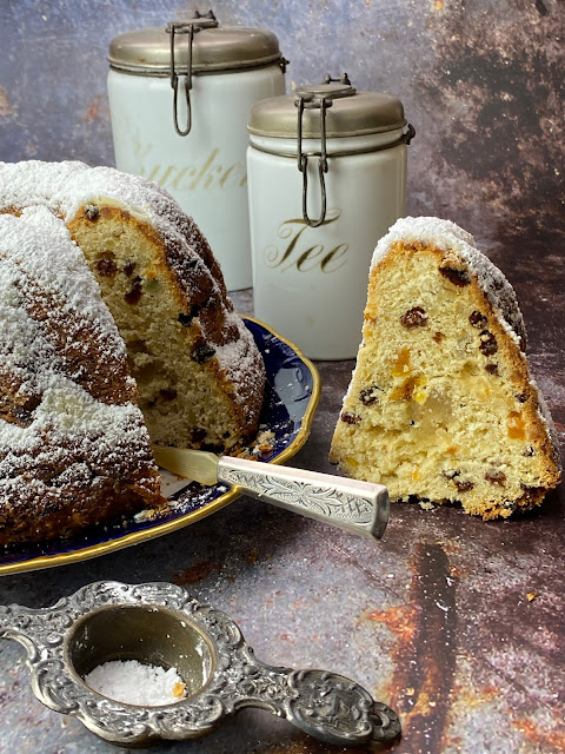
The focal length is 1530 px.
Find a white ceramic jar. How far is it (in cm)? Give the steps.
Pixel: (323, 209)
Edges: (306, 355), (344, 77)
Apparent size = sqrt((344 - 306)^2 + (355 - 77)^2) = 281 px
Actual size: about 13.7 cm
Depth = focal length * actual size / apparent size = 1530 * 13.7 / 281 = 74.6 cm
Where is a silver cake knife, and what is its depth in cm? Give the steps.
Pixel: (288, 488)
Edges: (154, 452), (387, 514)
Apparent size = sqrt((387 - 154)^2 + (514 - 452)^2) = 241 px
Actual size: about 9.0 cm
Depth = focal length * actual size / apparent size = 1530 * 9.0 / 241 = 57.1 cm
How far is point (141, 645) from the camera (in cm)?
54.2
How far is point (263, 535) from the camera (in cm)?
62.1
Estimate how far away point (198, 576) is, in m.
0.596
